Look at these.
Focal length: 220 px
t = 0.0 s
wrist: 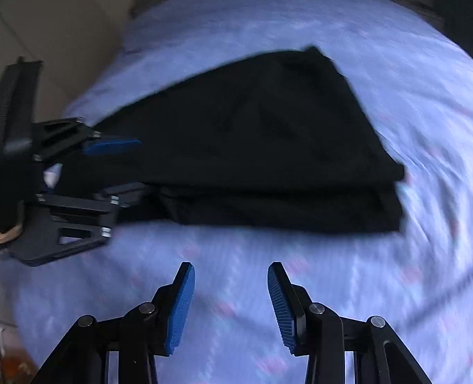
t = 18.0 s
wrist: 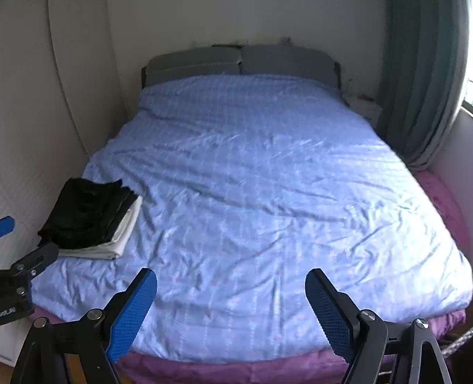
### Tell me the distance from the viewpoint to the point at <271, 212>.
About 0.671 metres.

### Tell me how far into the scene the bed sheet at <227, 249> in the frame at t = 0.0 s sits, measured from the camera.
About 0.185 metres.

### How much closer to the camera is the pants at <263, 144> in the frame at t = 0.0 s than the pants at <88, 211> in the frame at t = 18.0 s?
0.401 metres.

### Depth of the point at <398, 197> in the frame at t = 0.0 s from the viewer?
About 0.149 metres.

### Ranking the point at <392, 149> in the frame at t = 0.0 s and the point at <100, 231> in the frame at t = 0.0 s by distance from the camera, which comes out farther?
The point at <392, 149> in the frame at t = 0.0 s.

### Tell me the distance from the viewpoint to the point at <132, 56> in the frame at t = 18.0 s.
About 1.799 metres.

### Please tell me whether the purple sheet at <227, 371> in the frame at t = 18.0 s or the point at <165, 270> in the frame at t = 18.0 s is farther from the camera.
The point at <165, 270> in the frame at t = 18.0 s.

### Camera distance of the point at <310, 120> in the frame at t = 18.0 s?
About 1.148 metres.

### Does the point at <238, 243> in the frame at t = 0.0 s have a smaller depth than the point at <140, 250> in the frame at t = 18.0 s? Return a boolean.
True

